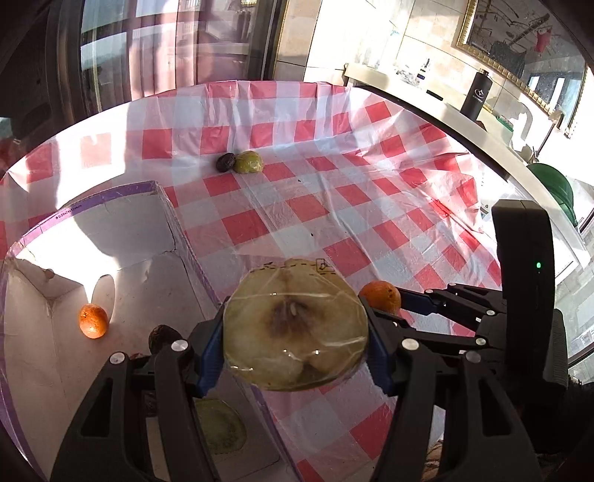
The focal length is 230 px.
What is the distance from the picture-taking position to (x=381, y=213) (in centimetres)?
41.8

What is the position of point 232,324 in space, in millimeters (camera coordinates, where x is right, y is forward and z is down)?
(-27, 91, 34)

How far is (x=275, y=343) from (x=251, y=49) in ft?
2.420

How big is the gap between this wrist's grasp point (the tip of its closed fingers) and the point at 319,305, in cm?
3.9

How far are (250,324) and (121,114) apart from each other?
0.364 metres

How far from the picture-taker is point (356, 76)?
0.583 metres

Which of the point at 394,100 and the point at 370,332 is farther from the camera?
the point at 394,100

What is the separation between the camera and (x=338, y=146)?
0.539m

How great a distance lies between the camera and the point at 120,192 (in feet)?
0.604

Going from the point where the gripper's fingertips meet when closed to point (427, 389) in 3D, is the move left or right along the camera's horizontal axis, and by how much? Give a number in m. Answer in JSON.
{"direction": "right", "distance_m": 0.040}

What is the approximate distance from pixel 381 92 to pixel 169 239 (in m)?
0.723

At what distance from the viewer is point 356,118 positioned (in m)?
0.520

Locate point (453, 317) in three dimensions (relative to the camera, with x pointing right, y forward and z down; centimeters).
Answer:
(12.9, 14.7, 6.0)

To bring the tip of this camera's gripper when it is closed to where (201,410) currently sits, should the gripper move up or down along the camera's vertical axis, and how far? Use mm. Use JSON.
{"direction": "down", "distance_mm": 110}

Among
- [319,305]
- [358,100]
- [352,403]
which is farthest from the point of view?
[358,100]

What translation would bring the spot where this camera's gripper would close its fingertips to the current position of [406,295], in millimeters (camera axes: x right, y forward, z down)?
(96, 48, 9)

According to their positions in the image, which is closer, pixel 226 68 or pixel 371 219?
pixel 371 219

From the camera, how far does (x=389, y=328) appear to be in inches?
3.38

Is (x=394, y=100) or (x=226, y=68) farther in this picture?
(x=394, y=100)

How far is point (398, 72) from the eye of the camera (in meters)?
0.683

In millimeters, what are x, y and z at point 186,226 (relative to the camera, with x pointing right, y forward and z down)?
(-163, 316, -27)

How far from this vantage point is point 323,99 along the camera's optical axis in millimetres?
453

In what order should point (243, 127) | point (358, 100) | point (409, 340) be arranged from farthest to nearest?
point (358, 100), point (243, 127), point (409, 340)

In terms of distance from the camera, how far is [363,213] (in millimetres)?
405

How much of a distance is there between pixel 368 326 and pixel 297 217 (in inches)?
11.44

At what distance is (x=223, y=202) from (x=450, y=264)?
43.1 cm
